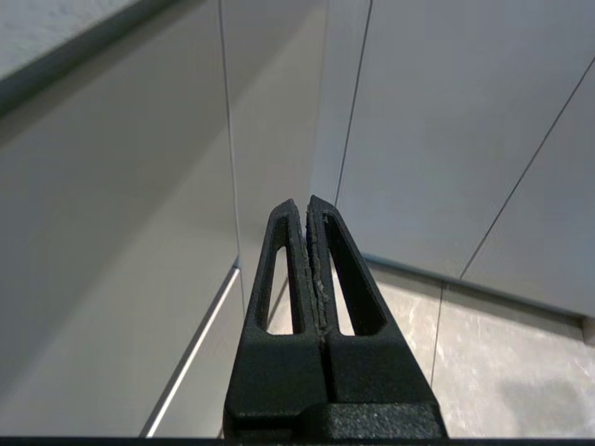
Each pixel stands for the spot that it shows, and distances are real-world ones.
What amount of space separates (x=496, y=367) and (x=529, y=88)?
597 millimetres

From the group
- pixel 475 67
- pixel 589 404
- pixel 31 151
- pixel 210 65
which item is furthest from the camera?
pixel 589 404

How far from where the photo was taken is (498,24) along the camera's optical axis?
0.58 m

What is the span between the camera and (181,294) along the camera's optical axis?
383 millimetres

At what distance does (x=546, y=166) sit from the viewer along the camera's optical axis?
0.70m

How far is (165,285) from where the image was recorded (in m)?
0.34

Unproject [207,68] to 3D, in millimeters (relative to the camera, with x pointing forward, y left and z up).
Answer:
(313, 71, 122)

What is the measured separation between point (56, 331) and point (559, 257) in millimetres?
882

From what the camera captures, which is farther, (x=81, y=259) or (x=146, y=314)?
(x=146, y=314)

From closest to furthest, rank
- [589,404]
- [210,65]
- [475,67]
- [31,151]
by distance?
[31,151], [210,65], [475,67], [589,404]

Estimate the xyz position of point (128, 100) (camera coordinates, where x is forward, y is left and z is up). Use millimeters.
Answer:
(232, 101, 73)

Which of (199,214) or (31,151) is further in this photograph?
(199,214)

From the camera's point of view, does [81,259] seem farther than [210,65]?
No

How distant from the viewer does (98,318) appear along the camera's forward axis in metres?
0.26

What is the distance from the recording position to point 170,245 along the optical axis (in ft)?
1.10

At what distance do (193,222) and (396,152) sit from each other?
504 millimetres

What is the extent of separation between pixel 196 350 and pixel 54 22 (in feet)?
1.27

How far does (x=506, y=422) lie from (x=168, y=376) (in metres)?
0.74

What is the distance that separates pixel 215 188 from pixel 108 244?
0.15 meters

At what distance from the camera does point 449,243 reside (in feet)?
2.89

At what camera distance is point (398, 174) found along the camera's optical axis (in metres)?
0.80

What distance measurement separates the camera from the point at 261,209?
1.806 ft

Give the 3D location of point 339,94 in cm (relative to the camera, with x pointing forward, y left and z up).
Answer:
(71.2, -7.2, 22.5)
